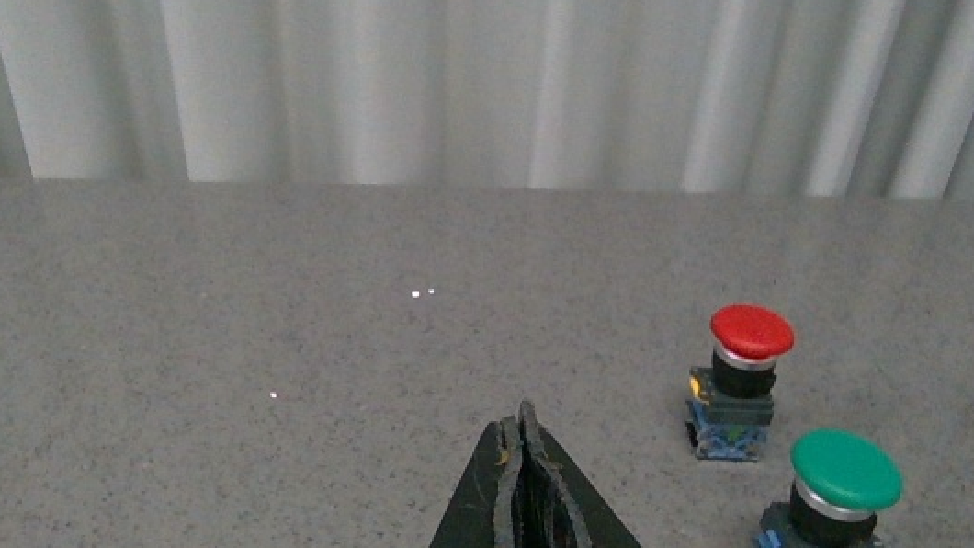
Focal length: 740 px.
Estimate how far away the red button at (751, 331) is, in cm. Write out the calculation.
Physical size ≈ 3.7 cm
Edges: (713, 331), (792, 331)
Apparent size = 792 - 713 = 79 px
Depth = focal length × physical size / apparent size = 740 × 3.7 / 79 = 34.7 cm
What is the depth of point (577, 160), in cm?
66.3
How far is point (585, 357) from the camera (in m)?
0.454
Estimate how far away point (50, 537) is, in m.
0.332
